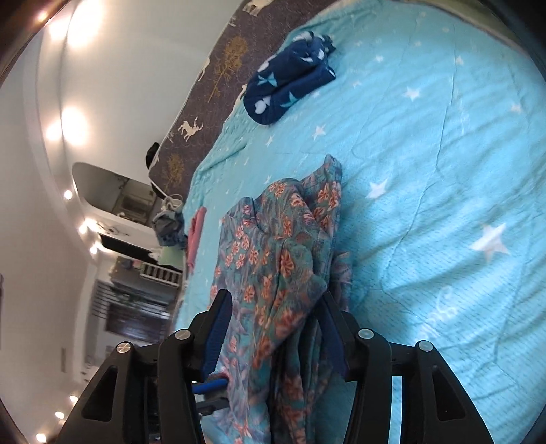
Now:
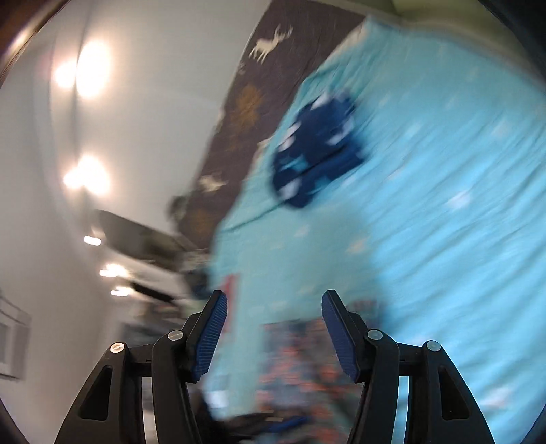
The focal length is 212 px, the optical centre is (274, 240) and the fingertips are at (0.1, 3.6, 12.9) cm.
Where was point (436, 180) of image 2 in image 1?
[390, 87]
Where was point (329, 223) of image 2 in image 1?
[291, 127]
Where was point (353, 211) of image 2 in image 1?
[314, 113]
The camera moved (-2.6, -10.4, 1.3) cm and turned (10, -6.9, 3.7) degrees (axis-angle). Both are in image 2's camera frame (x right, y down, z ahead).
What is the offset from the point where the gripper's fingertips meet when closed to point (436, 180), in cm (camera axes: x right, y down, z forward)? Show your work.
In image 1: (390, 87)
Lens distortion: too large to triangulate
Depth: about 18.2 cm
Right of the camera: about 18.6 cm
Down from the camera: about -6.8 cm
Offset = (right, down, depth) - fingertips = (18.6, -6.8, 18.2) - (0.1, 3.6, 12.9) = (18.5, -10.4, 5.3) cm
Would the fingertips close on that exact spot? no
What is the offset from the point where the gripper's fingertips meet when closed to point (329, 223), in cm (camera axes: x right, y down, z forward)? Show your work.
In image 1: (291, 127)
Lens distortion: too large to triangulate
Depth: about 31.8 cm
Right of the camera: about 8.4 cm
Down from the camera: about -2.5 cm
Offset = (right, down, depth) - fingertips = (8.4, -2.5, 31.8) - (0.1, 3.6, 12.9) = (8.3, -6.1, 18.9) cm
Would the fingertips close on that exact spot? no
